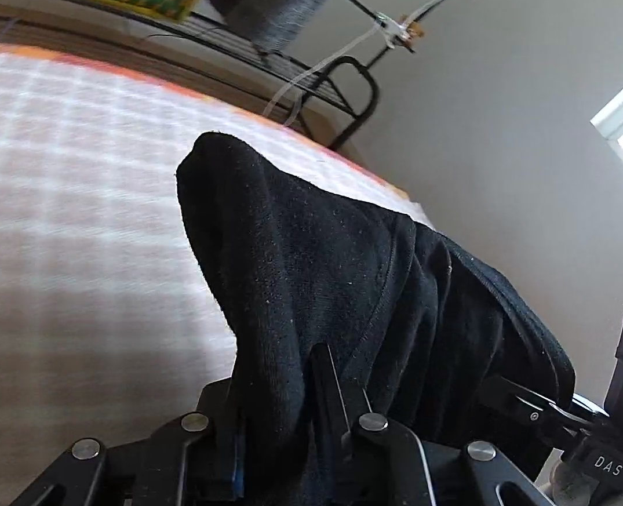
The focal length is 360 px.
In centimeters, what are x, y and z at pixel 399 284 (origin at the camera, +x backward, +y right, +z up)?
(-15.6, 4.0, -1.4)

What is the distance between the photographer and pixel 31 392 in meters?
0.127

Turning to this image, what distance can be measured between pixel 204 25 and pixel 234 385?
1.070 m

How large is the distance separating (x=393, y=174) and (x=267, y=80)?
2.153 ft

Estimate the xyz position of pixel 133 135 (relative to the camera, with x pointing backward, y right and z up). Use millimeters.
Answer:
(-282, -160, 108)

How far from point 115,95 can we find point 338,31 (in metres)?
1.282

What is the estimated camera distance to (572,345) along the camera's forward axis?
2.835 feet

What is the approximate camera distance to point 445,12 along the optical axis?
50.44 inches

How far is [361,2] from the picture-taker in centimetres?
117.3

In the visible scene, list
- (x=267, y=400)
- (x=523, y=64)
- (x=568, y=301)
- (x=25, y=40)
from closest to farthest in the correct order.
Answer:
(x=267, y=400)
(x=25, y=40)
(x=568, y=301)
(x=523, y=64)

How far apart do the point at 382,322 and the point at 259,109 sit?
1235 millimetres

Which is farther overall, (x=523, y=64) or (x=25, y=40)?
(x=523, y=64)

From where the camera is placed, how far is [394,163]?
1.459m

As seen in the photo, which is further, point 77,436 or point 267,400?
point 77,436

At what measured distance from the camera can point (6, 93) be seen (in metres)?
0.202

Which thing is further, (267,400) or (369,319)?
(369,319)

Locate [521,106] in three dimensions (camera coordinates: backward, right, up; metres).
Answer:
(-1.059, 0.775, 0.531)

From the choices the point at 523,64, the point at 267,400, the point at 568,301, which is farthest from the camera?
the point at 523,64

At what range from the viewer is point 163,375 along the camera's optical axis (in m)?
0.185

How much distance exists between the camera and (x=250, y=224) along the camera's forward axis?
0.342 feet

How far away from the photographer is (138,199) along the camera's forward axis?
248mm

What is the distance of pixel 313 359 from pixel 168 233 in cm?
18.5

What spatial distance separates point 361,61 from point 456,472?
1.519 meters
